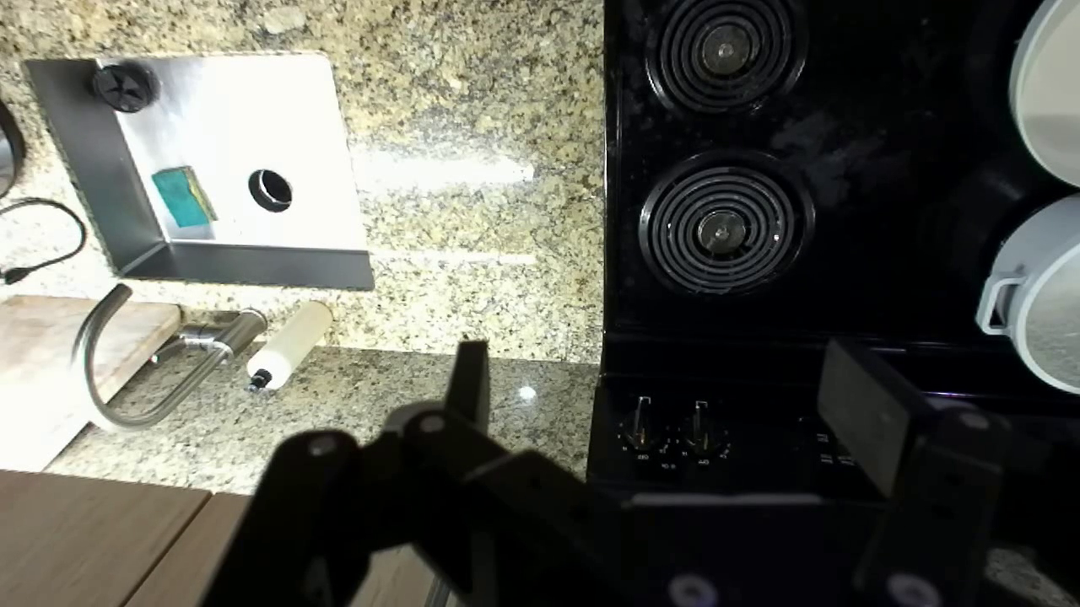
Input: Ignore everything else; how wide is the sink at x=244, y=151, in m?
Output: Around 0.443 metres across.
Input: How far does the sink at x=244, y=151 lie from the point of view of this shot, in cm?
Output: I'd estimate 94.5 centimetres.
